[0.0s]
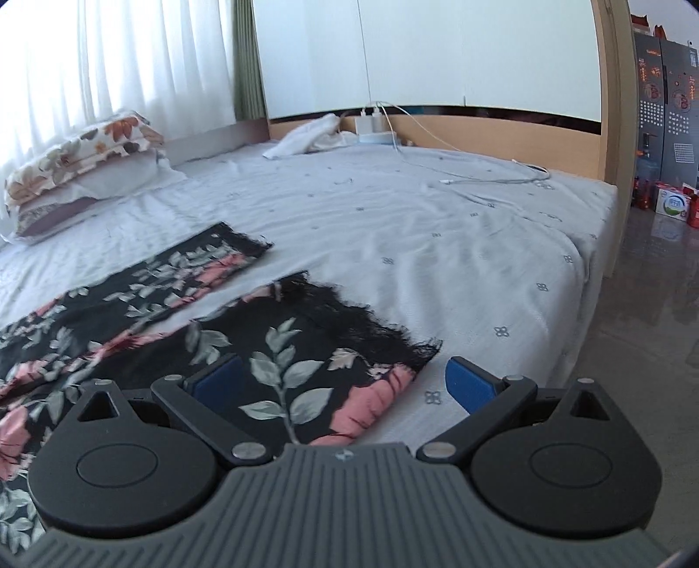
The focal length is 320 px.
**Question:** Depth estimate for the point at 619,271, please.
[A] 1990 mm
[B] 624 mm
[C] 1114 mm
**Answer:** C

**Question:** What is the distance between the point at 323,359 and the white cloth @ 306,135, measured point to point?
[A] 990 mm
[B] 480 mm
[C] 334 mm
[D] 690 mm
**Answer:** A

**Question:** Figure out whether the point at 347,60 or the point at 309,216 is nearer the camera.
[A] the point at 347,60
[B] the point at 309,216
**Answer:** B

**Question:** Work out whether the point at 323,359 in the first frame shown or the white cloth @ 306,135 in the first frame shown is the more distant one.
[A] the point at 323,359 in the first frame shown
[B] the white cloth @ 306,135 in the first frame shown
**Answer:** B

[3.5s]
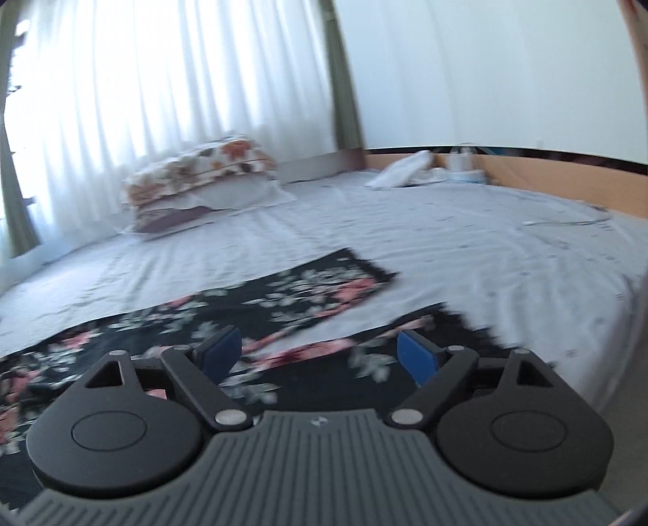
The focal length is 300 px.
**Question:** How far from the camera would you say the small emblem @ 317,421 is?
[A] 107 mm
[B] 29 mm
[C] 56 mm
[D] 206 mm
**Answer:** C

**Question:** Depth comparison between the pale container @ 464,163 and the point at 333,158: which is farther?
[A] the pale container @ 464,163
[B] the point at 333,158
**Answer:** B

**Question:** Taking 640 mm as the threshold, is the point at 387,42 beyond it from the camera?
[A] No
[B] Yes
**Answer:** B

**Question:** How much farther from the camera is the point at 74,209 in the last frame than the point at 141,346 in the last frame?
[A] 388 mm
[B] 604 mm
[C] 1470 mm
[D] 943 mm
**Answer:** D

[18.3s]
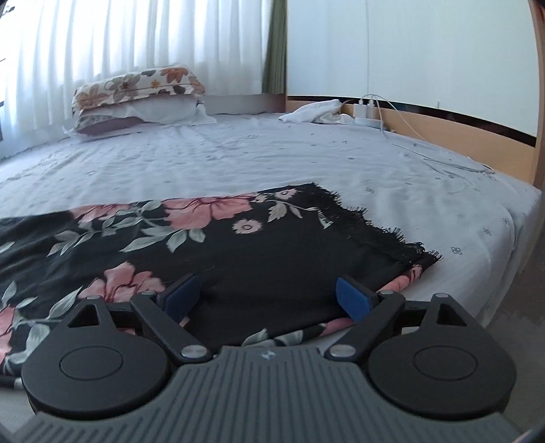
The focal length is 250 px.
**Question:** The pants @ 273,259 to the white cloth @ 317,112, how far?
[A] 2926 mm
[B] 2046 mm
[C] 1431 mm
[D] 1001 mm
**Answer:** D

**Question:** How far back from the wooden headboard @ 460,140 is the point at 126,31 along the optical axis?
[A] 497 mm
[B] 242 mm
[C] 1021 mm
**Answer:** A

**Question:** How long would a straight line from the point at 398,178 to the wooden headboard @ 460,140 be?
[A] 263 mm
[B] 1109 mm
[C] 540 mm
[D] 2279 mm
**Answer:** C

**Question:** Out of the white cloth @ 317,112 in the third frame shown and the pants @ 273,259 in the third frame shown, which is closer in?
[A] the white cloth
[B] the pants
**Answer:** B

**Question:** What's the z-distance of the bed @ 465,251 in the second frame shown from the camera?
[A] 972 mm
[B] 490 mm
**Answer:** B

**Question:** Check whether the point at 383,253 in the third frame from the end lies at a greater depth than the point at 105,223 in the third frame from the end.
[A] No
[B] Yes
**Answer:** A

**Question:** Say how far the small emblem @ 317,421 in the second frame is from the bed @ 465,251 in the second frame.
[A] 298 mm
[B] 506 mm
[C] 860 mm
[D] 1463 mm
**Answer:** B

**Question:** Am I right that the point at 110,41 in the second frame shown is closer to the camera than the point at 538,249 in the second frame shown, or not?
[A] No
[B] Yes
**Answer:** A

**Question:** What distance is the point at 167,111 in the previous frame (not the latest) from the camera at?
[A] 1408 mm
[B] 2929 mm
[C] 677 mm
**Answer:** A

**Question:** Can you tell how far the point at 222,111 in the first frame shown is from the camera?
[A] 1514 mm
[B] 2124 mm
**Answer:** A

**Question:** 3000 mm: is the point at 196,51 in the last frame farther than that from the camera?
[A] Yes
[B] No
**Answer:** B

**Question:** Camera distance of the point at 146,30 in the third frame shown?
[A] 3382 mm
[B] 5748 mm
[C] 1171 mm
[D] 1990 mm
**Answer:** C

